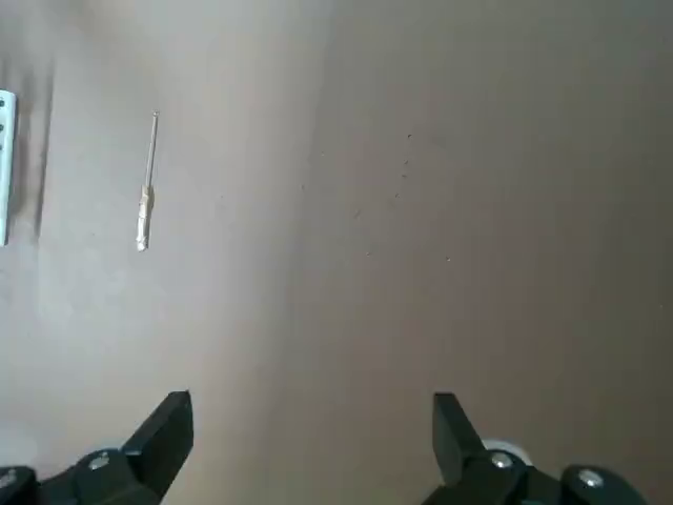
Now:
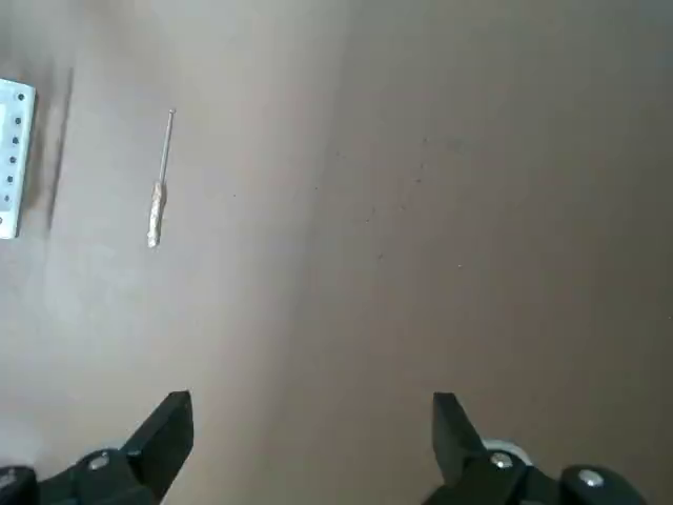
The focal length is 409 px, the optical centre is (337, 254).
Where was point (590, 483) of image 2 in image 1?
on the gripper
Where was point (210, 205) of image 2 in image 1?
[198, 206]
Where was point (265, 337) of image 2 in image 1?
[257, 336]
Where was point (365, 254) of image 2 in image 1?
[354, 250]
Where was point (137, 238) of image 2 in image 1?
[126, 241]
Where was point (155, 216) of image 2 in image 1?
[142, 219]
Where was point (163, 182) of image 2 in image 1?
[150, 185]
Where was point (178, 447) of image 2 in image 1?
on the gripper
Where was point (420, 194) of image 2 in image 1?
[406, 188]
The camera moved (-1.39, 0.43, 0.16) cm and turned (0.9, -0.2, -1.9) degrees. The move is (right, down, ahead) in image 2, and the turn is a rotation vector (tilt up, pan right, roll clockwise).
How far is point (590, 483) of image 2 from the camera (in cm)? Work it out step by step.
In image 1: it moves with the camera, so can't triangulate
Depth by eye ~ 8.7 cm
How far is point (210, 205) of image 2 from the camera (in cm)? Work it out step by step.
In image 1: (198, 206)
Lens distortion: small
With the camera's turn undone = (198, 206) rotated by (-0.9, 0.2, 1.9) degrees = (201, 208)
Disparity in x = 201 - 210 = -9 px, too small to triangulate
Depth by eye ~ 58.3 cm
